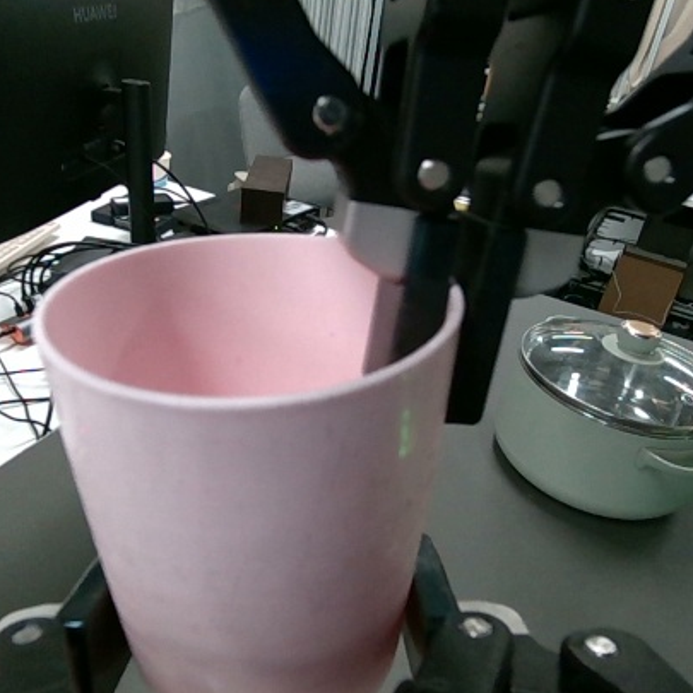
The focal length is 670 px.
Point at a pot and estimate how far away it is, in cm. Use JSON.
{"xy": [611, 414], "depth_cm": 67.2}
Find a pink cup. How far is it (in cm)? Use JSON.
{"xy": [254, 474], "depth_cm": 8.6}
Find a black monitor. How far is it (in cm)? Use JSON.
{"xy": [41, 47], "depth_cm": 83.0}
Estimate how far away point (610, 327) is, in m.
0.81
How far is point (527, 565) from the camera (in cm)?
67.8
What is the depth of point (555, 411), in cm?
71.1
